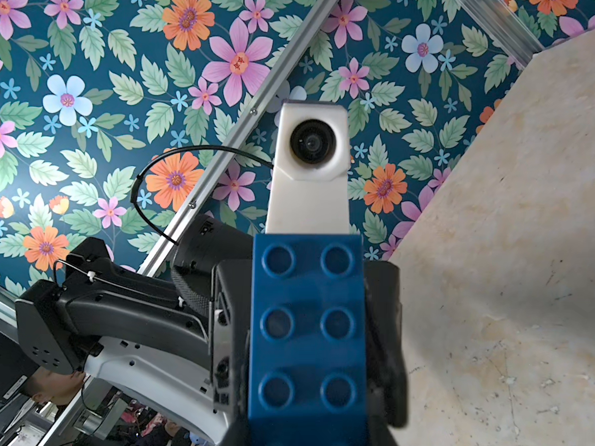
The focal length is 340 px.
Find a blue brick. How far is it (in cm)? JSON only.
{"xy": [307, 359], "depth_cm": 8.9}
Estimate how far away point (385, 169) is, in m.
0.732
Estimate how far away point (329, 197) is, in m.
0.135
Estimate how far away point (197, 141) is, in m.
0.657
